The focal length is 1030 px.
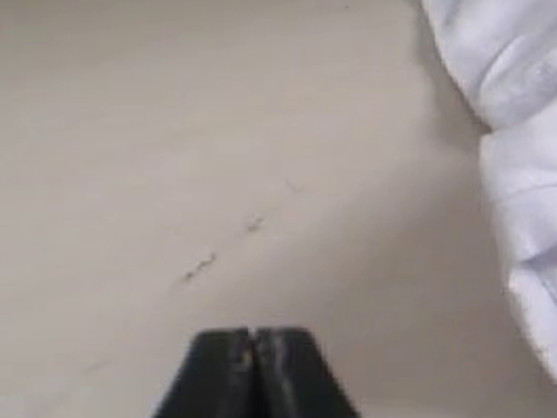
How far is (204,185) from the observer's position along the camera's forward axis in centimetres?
38.5

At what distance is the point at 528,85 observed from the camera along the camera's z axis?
368mm

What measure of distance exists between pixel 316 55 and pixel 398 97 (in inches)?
1.87

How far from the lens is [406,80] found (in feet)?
1.325

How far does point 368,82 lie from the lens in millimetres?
409

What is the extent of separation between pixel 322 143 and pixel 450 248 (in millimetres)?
73

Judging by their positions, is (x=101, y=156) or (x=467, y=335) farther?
(x=101, y=156)

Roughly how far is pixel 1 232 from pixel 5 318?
43mm

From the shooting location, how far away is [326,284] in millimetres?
341

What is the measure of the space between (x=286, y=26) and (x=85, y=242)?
0.455ft

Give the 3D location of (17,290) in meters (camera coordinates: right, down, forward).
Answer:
(-0.091, 0.029, 0.363)

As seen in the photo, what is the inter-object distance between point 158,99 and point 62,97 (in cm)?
4.5

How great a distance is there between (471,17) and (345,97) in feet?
0.198

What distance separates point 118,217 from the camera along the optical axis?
0.381m

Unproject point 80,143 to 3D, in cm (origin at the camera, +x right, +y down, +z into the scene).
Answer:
(-8.0, -2.6, 41.5)

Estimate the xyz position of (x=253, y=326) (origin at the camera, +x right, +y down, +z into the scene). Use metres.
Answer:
(-0.008, 0.037, 0.334)

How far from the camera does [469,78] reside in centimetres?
39.2

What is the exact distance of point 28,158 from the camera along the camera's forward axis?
414mm

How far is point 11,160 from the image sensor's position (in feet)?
1.359
